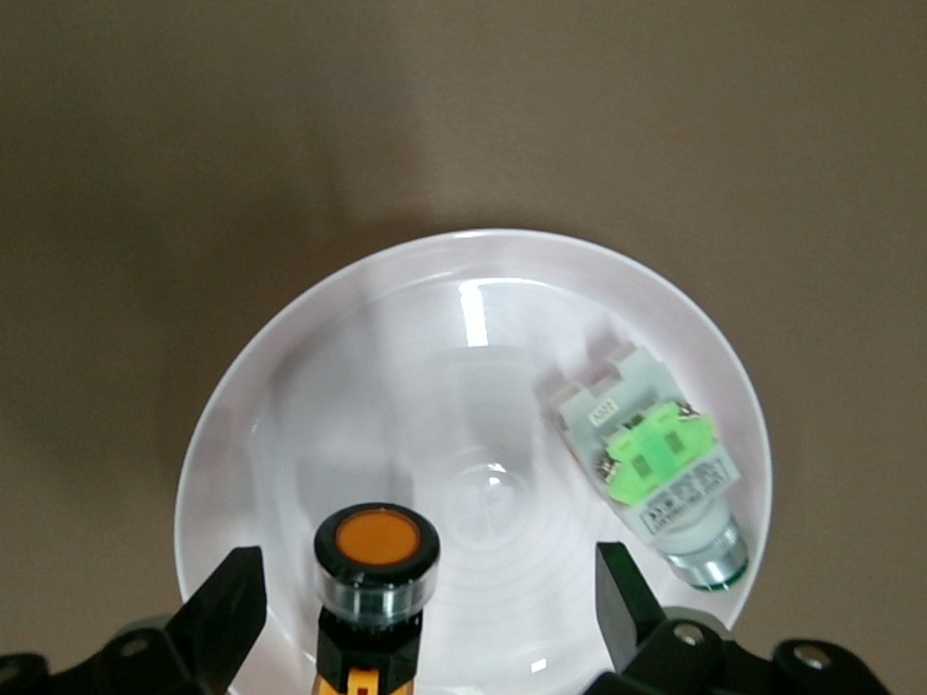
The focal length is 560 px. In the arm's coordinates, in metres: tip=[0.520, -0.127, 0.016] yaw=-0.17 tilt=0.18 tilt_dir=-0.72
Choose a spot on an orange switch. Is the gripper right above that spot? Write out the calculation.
Orange switch: at (377, 558)
Going straight down, the gripper lands at: (429, 553)
Error right in the image ≈ -0.015 m
Error up in the image ≈ 0.007 m
Image right, in the arm's axes = (cos(yaw), sin(yaw)) = (cos(-0.17), sin(-0.17)) = (0.986, -0.169)
Image up, in the arm's axes = (-sin(yaw), cos(yaw)) = (0.169, 0.986)
Move = error right * image right + error up * image up = -0.015 * (0.986, -0.169) + 0.007 * (0.169, 0.986) = (-0.014, 0.009) m
New position = tip + move = (0.520, -0.127) + (-0.014, 0.009) = (0.506, -0.118) m
Length of the move = sqrt((-0.014)^2 + 0.009^2) = 0.017 m
Lined up (within 0.02 m)? 0.017 < 0.02, so yes
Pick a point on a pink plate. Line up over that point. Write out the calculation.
Pink plate: at (435, 333)
Going straight down, the gripper lands at: (429, 553)
Error right in the image ≈ 0.005 m
Error up in the image ≈ 0.062 m
Image right, in the arm's axes = (cos(yaw), sin(yaw)) = (cos(-0.17), sin(-0.17)) = (0.986, -0.169)
Image up, in the arm's axes = (-sin(yaw), cos(yaw)) = (0.169, 0.986)
Move = error right * image right + error up * image up = 0.005 * (0.986, -0.169) + 0.062 * (0.169, 0.986) = (0.015, 0.060) m
New position = tip + move = (0.520, -0.127) + (0.015, 0.060) = (0.535, -0.067) m
Length of the move = sqrt(0.015^2 + 0.060^2) = 0.062 m
Already lined up (within 0.02 m)? 0.062 >= 0.02, so no
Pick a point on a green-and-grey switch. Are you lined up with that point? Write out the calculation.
Green-and-grey switch: at (653, 465)
Going straight down, the gripper lands at: (429, 553)
Error right in the image ≈ 0.065 m
Error up in the image ≈ 0.025 m
Image right, in the arm's axes = (cos(yaw), sin(yaw)) = (cos(-0.17), sin(-0.17)) = (0.986, -0.169)
Image up, in the arm's axes = (-sin(yaw), cos(yaw)) = (0.169, 0.986)
Move = error right * image right + error up * image up = 0.065 * (0.986, -0.169) + 0.025 * (0.169, 0.986) = (0.068, 0.014) m
New position = tip + move = (0.520, -0.127) + (0.068, 0.014) = (0.588, -0.113) m
Length of the move = sqrt(0.068^2 + 0.014^2) = 0.069 m
Lined up (within 0.02 m)? 0.069 >= 0.02, so no
